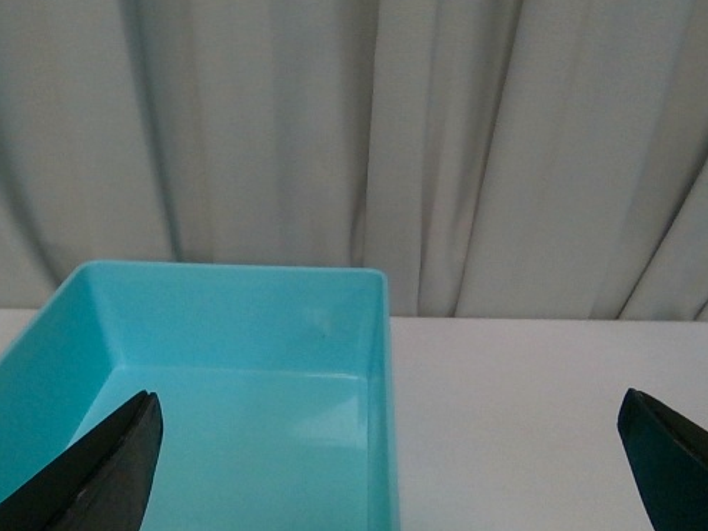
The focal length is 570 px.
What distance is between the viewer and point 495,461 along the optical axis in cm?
41.0

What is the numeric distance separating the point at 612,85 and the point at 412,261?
0.684ft

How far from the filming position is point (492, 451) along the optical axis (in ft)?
1.373

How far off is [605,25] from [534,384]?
28.0 centimetres

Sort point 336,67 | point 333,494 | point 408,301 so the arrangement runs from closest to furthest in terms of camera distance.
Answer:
1. point 333,494
2. point 336,67
3. point 408,301

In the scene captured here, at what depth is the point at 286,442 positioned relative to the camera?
1.342ft

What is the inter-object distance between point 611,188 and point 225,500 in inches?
15.08

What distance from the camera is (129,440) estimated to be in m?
0.083

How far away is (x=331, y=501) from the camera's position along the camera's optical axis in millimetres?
366

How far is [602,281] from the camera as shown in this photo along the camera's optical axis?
0.541 meters

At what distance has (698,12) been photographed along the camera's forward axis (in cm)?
42.2

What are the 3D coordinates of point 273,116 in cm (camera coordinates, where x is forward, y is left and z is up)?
(44.3, 6.2, 11.5)

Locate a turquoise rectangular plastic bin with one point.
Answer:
[230, 395]

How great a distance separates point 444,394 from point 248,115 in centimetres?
27.2

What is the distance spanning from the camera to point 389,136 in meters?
0.447

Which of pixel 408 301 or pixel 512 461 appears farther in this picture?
pixel 408 301

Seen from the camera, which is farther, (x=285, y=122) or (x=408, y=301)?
(x=408, y=301)

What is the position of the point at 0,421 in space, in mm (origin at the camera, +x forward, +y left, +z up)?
(328, 211, -93)
